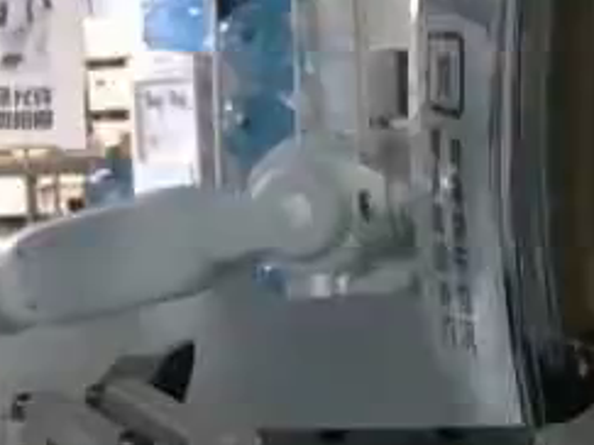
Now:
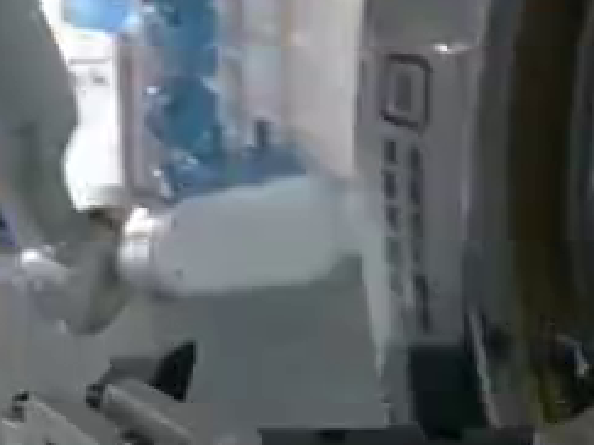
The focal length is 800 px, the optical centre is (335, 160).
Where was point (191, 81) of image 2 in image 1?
[267, 98]
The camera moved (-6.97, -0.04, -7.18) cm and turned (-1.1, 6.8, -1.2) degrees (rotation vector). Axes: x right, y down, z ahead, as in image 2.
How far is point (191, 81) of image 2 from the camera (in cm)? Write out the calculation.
Match in image 1: (267, 98)
Lens distortion: small
With the camera's turn undone = (267, 98) rotated by (1.1, -6.8, 1.2) degrees = (171, 79)
Disparity in x = 171 - 191 = -20 px
Pixels from centre = 171 - 335 = -164 px
Depth = (focal length * move right - pixels from centre * move ahead) / disparity = (800 * (-6.97) - (-164) * (-7.18)) / (-20) = (-5576 - 1177.52) / (-20) = -6753.52 / (-20) = 337.7 cm
